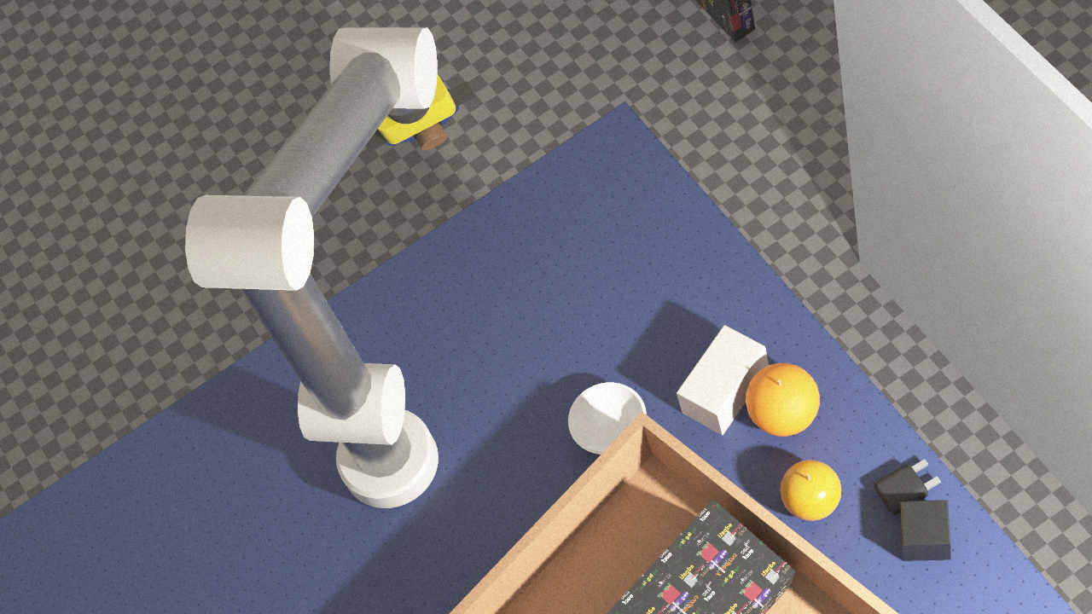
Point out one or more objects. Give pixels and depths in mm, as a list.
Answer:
- bowl [603, 414]: 2055 mm
- box [722, 379]: 1996 mm

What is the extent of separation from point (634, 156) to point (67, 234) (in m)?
1.343

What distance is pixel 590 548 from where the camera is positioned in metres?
1.988

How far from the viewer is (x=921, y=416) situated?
278.6 centimetres

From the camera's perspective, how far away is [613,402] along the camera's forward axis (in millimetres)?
2057

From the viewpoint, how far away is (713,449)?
201.7 cm

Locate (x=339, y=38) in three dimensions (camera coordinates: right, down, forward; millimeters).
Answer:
(-200, -260, 1906)

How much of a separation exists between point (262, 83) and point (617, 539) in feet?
5.034

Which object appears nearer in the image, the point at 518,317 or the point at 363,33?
the point at 363,33

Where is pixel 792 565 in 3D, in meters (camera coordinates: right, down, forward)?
(0.243, 0.255, 1.940)

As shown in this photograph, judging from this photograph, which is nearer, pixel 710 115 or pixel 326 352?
pixel 326 352

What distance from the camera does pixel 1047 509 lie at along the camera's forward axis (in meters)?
2.688

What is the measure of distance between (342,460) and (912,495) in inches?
23.03

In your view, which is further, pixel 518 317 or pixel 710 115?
pixel 710 115

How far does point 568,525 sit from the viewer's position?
1970 millimetres

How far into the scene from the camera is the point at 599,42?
3.197 metres

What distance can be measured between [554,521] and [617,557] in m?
0.086

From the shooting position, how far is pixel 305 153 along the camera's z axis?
68.41 inches
